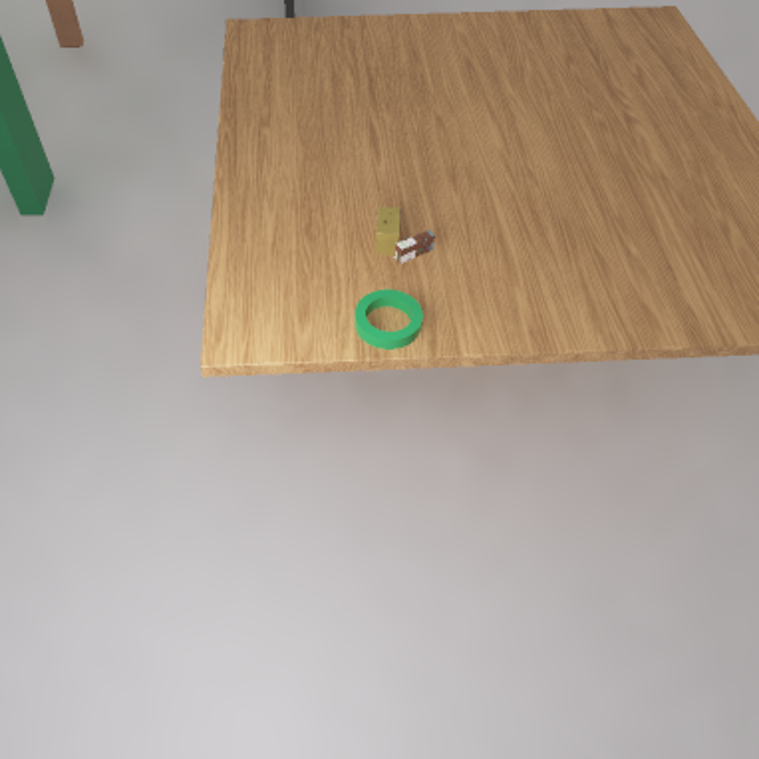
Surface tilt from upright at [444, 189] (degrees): 90
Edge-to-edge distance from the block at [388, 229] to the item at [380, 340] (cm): 10.9
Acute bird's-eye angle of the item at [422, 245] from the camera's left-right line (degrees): 33
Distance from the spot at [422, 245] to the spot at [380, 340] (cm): 23.2
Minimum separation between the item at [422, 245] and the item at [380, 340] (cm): 8.8
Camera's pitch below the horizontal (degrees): 53
